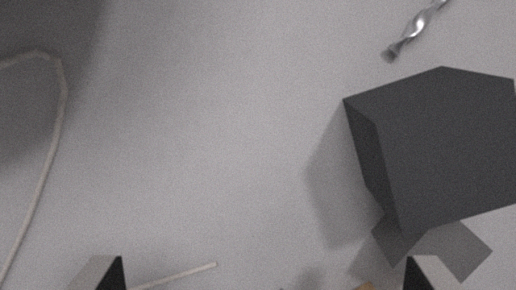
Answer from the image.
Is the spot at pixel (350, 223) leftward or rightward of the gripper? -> right
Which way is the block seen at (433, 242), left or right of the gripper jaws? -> right
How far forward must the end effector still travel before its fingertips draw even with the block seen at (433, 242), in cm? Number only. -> 3.3
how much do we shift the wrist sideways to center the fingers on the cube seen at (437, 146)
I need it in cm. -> right: 6.0
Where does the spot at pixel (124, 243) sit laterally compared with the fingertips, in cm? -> left: 7.2
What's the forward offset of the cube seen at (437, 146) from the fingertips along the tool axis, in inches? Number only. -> 0.7
